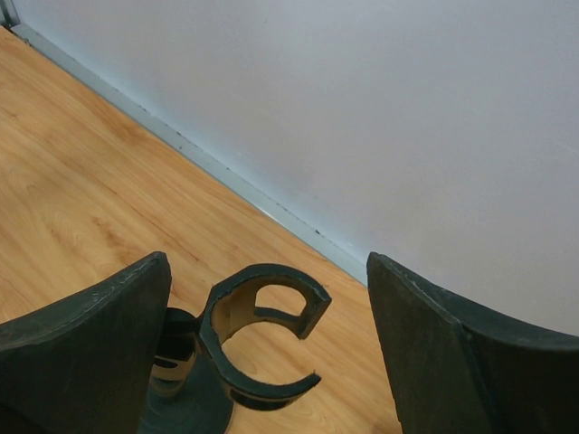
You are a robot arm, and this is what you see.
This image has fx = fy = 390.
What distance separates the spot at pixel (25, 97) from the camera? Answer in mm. Approx. 473 mm
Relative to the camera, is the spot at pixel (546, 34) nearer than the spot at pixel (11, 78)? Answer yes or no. Yes
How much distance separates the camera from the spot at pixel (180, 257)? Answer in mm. Approx. 410 mm
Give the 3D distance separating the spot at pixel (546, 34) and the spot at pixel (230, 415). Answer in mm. Approx. 356 mm
